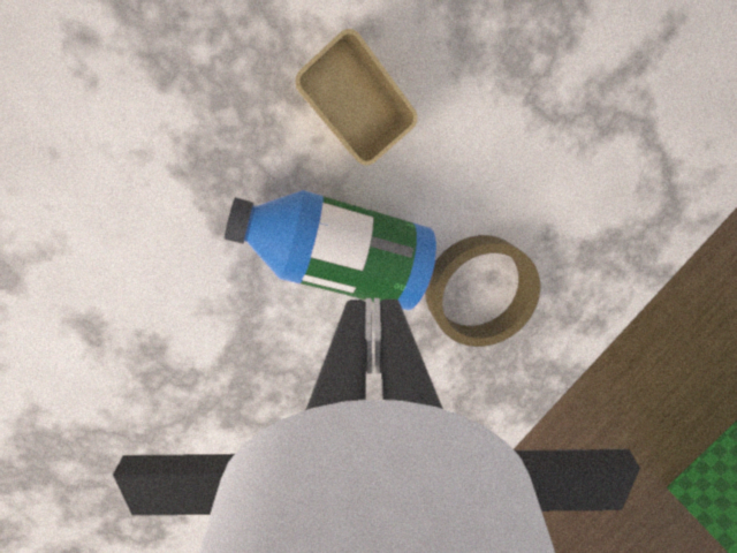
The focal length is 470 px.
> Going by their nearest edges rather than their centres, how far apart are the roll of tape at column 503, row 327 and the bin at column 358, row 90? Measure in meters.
Approximately 0.104 metres.
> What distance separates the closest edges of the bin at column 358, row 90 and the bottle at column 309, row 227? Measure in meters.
Approximately 0.030 metres.
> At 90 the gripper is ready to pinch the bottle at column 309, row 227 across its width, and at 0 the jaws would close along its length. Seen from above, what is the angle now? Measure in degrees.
Approximately 20 deg.
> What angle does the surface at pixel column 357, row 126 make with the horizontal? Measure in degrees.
Approximately 0 deg.
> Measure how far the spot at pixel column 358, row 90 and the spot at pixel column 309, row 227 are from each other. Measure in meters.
Approximately 0.109 metres.
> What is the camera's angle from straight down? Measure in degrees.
Approximately 23 deg.
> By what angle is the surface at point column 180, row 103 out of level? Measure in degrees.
Approximately 0 deg.
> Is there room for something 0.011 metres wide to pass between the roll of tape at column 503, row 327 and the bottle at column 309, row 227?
Yep.
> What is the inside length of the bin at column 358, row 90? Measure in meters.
Approximately 0.066 metres.
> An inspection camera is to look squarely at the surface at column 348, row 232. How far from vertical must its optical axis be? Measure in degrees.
Approximately 37 deg.
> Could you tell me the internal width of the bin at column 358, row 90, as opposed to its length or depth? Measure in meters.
Approximately 0.044 metres.
